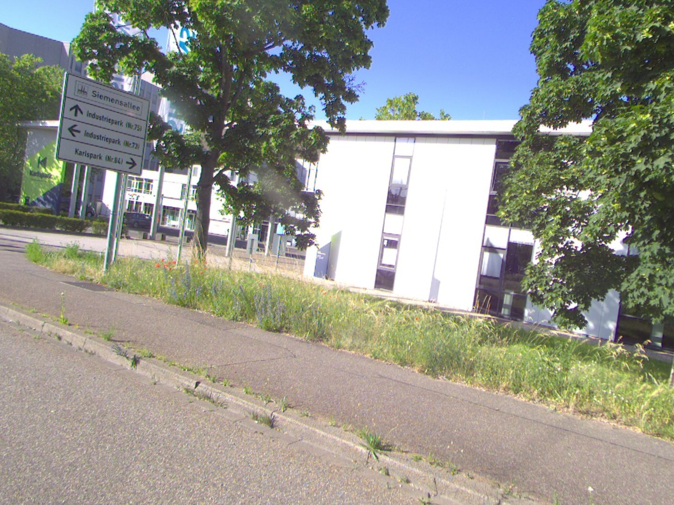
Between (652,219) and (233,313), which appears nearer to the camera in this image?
(652,219)

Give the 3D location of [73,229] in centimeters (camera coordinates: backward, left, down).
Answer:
(-3306, 1662, -144)

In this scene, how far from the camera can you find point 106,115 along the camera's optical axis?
11592 mm

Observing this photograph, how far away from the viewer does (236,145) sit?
14.0 meters

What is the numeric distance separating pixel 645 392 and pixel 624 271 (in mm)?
4282

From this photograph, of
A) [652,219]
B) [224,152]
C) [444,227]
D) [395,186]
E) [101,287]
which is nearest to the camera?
[652,219]

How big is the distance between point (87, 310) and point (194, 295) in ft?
6.36

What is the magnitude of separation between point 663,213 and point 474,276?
16.5 meters

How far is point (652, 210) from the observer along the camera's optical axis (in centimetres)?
535

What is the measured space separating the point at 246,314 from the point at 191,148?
752 cm

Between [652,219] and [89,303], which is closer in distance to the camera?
[652,219]

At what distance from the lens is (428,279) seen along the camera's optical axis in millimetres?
23049

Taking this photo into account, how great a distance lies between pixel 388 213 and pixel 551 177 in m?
15.7

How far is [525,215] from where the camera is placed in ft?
28.8

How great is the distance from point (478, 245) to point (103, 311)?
55.7 feet

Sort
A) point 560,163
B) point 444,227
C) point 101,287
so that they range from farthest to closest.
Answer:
point 444,227 → point 101,287 → point 560,163

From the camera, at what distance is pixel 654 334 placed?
17989 mm

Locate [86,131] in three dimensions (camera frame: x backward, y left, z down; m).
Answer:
(-11.34, 5.42, -2.55)

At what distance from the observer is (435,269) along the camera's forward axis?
22855mm

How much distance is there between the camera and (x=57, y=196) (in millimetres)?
47845

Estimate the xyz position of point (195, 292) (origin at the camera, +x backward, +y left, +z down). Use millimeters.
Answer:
(-9514, 2634, 719)

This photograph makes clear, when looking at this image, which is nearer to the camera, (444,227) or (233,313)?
(233,313)

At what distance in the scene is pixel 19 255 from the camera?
49.5 ft
